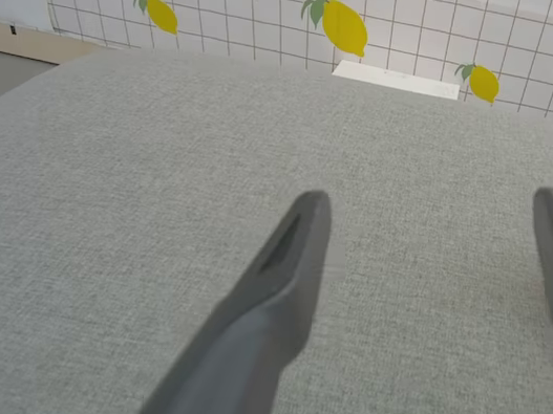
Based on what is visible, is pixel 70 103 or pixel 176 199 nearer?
pixel 176 199

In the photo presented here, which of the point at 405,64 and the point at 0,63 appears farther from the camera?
the point at 0,63

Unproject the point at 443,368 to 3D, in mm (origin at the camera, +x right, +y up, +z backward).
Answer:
(61, -61, -187)

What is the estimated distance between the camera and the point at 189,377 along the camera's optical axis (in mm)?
72

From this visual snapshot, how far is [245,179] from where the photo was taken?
282 mm

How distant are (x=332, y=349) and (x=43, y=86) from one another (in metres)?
0.305

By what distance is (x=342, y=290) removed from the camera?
219mm

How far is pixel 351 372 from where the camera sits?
0.190 m

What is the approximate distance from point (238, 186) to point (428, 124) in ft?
0.455

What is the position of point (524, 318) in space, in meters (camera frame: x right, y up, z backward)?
(0.101, -0.047, -0.199)

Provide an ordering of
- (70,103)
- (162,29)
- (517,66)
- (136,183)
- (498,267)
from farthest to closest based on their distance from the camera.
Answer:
(162,29)
(517,66)
(70,103)
(136,183)
(498,267)

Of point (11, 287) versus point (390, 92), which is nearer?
point (11, 287)

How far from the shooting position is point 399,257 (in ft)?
0.758

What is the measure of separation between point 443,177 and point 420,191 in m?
0.021

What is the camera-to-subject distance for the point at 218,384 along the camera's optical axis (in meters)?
0.071

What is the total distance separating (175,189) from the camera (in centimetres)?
27.9

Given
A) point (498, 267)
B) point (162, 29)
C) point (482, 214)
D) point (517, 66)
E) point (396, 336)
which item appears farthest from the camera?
point (162, 29)

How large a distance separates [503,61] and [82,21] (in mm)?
787

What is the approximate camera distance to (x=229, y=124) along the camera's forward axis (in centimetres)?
33.0

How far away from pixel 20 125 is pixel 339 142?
0.627 feet

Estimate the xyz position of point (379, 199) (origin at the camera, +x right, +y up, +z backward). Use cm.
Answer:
(5.3, 0.4, -26.3)

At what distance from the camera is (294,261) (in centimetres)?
8.7

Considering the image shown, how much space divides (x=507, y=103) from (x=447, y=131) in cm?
58.3
